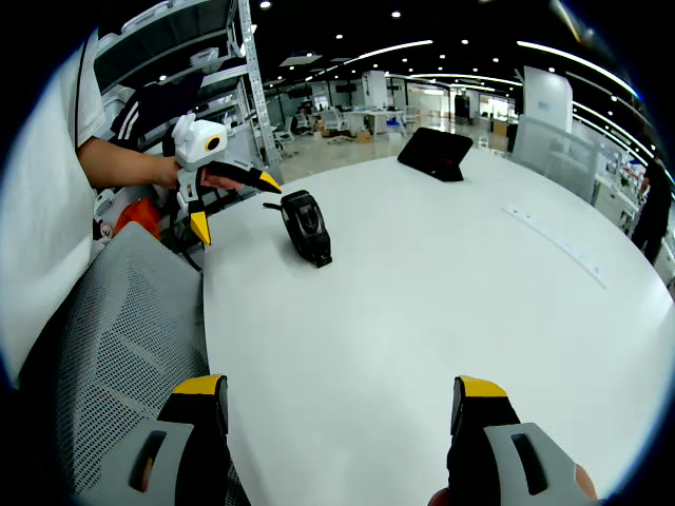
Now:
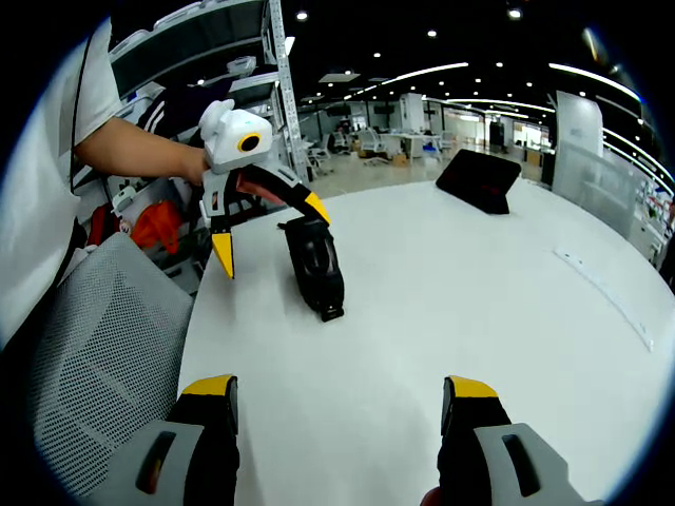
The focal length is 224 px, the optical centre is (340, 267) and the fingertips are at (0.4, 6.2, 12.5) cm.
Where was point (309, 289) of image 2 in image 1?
[304, 245]
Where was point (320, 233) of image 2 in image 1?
[310, 202]
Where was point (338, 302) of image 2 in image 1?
[327, 252]
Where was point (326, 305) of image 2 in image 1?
[319, 255]
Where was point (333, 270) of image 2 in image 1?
[321, 229]
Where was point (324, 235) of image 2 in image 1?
[313, 204]
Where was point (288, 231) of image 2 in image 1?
[284, 205]
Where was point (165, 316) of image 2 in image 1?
[180, 290]
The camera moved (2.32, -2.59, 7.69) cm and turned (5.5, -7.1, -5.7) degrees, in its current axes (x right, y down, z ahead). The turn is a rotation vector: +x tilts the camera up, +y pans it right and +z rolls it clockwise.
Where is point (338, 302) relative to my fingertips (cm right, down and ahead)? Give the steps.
In image 1: (327, 252)
Lens distortion: small
Corrected for the turn = (327, 252) rotated by (-5.5, 7.1, 5.7) degrees = (355, 274)
Disparity in y = 274 - 302 = -28 px
Pixels from centre = 274 - 267 = 7 px
Depth = (focal length · move down - pixels from centre · move ahead) / disparity = (224 · (-2.59) - 7 · 7.69) / (-28) = (-580.16 - 53.83) / (-28) = -633.99 / (-28) = 22.6 cm
Right of the camera = (x - centre x) · depth / focal length = (338 - 340) · 22.6 / 224 = -0.2 cm
Down from the camera = (y - centre y) · depth / focal length = (302 - 267) · 22.6 / 224 = 3.5 cm
From the fingertips = (right, down, depth) - fingertips = (-0.2, 3.5, 22.6) - (0.4, 6.2, 12.5) = (-0.6, -2.7, 10.1) cm
Would closing now pinch that exact spot? no
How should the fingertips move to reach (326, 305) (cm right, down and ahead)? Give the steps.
In image 1: (319, 255)
Lens distortion: small
Corrected for the turn = (319, 255) rotated by (-5.5, 7.1, 5.7) degrees = (347, 276)
Disparity in y = 276 - 305 = -29 px
Pixels from centre = 276 - 267 = 9 px
Depth = (focal length · move down - pixels from centre · move ahead) / disparity = (224 · (-2.59) - 9 · 7.69) / (-29) = (-580.16 - 69.21) / (-29) = -649.37 / (-29) = 22.4 cm
Right of the camera = (x - centre x) · depth / focal length = (326 - 340) · 22.4 / 224 = -1.4 cm
Down from the camera = (y - centre y) · depth / focal length = (305 - 267) · 22.4 / 224 = 3.8 cm
From the fingertips = (right, down, depth) - fingertips = (-1.4, 3.8, 22.4) - (0.4, 6.2, 12.5) = (-1.8, -2.4, 9.9) cm
Would closing now pinch that exact spot? no
